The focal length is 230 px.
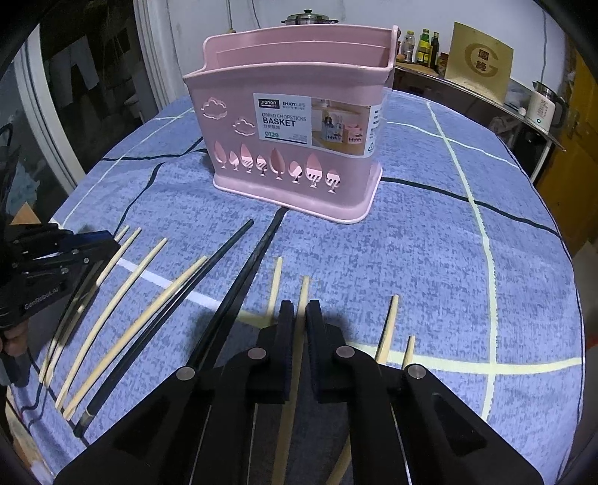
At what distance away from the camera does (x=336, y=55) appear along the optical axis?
108mm

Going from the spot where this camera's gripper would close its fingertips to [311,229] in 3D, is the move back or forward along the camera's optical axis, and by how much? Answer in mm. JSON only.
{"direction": "forward", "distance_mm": 32}

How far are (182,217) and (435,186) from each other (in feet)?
0.768

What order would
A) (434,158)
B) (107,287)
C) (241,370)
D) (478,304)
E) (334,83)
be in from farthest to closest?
(434,158) > (107,287) > (478,304) > (334,83) > (241,370)

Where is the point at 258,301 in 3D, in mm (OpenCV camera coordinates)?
(-23, 30, 132)

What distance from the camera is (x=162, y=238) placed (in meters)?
0.166

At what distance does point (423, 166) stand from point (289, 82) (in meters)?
0.175

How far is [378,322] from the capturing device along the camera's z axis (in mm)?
119

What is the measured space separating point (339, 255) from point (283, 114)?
9.6 centimetres

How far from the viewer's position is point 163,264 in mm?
152

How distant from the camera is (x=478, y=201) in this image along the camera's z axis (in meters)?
0.173

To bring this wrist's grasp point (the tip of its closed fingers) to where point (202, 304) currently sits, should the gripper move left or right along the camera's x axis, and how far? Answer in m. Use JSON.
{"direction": "left", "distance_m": 0.060}

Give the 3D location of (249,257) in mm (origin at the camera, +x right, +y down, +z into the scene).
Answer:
(-32, 5, 150)

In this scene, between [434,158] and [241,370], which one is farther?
[434,158]

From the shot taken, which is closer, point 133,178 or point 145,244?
point 145,244

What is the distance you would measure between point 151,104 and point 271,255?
185.2cm

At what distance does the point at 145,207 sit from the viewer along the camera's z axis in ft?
0.622

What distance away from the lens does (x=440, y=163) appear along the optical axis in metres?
0.213

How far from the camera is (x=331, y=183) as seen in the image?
14.8 centimetres

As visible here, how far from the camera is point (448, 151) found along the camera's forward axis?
9.16 inches

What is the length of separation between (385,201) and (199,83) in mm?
169

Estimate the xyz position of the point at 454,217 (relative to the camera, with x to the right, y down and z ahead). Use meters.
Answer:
(0.134, -0.028, 0.162)

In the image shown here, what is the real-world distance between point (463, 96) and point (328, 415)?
1535 millimetres

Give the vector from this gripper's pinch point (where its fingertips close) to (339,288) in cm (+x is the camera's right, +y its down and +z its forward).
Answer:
(2.4, -1.4, 0.4)

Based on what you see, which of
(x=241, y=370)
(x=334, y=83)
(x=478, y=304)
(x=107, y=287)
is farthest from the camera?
(x=107, y=287)

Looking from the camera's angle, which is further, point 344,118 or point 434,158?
point 434,158

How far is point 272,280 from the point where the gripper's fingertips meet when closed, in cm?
2.7
